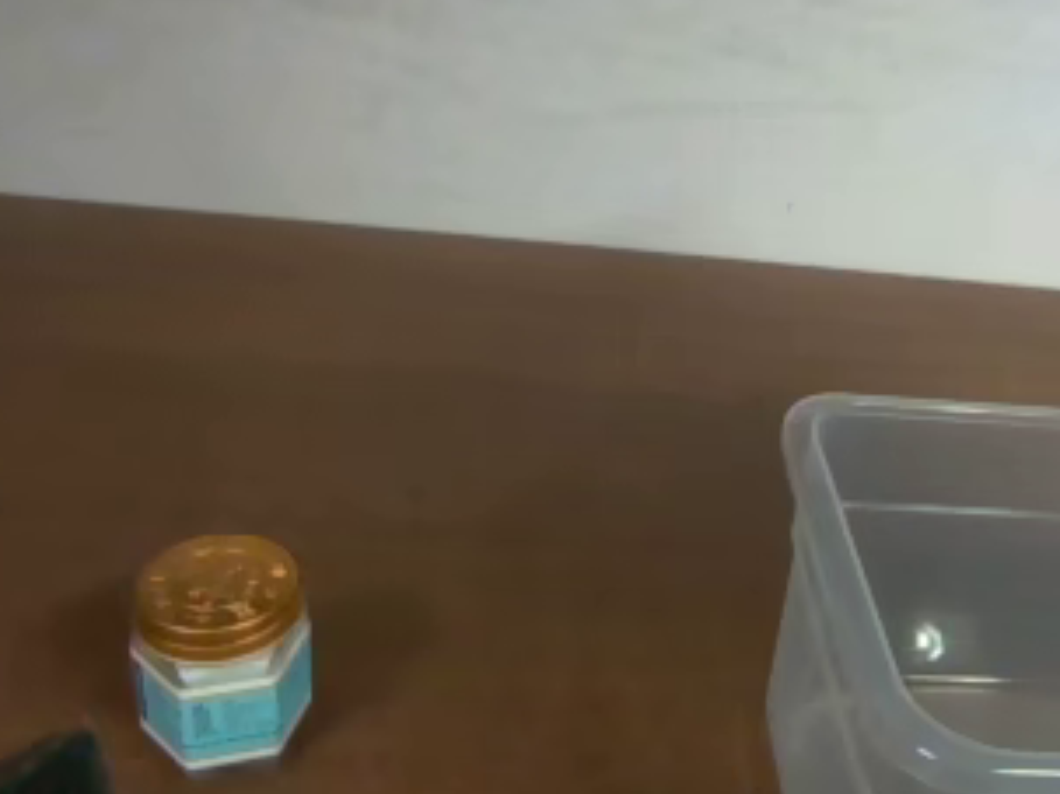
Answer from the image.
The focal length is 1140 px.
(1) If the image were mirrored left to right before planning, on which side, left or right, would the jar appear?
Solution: Right.
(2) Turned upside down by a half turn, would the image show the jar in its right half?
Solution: Yes.
